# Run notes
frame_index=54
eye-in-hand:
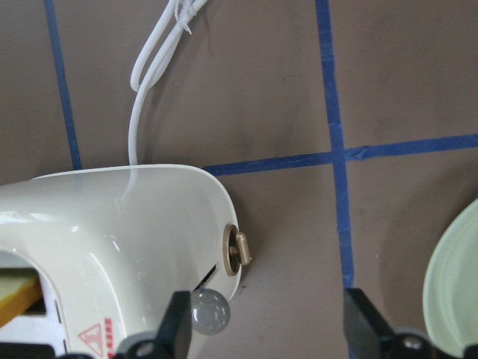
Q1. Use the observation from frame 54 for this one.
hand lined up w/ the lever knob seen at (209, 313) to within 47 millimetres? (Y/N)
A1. Y

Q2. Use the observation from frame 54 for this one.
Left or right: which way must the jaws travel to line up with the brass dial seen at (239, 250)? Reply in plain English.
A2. Hmm, left.

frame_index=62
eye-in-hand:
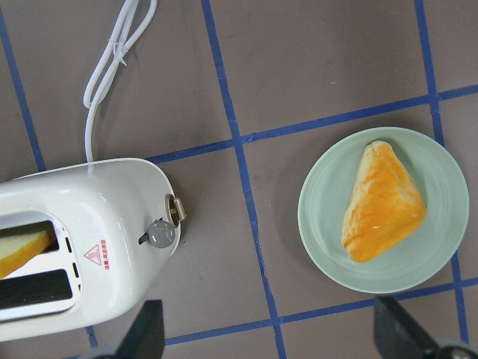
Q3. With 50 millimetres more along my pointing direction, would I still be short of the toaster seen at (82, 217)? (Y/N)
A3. Y

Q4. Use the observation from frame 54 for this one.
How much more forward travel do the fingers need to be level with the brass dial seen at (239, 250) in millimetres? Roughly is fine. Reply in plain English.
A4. The brass dial seen at (239, 250): 112 millimetres.

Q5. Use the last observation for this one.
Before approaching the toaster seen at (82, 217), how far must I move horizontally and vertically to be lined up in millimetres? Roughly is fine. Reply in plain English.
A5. Shift 137 millimetres to the left and 18 millimetres up.

